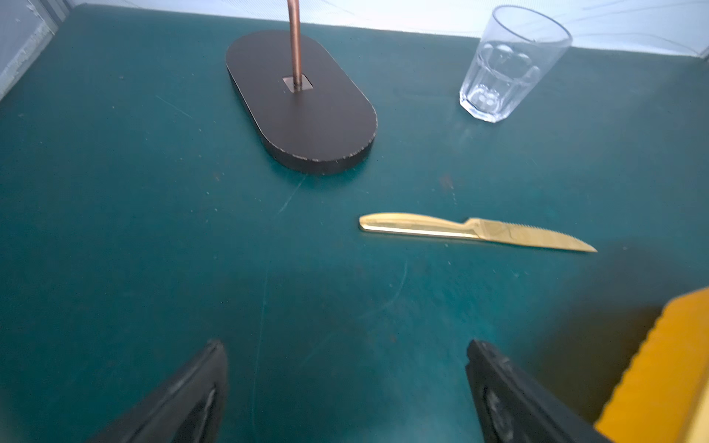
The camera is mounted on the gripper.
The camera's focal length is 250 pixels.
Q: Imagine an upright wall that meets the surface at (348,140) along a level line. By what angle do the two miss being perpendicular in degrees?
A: about 0 degrees
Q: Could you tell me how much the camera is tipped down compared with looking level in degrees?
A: about 58 degrees
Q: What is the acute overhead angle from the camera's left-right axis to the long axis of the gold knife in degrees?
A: about 1 degree
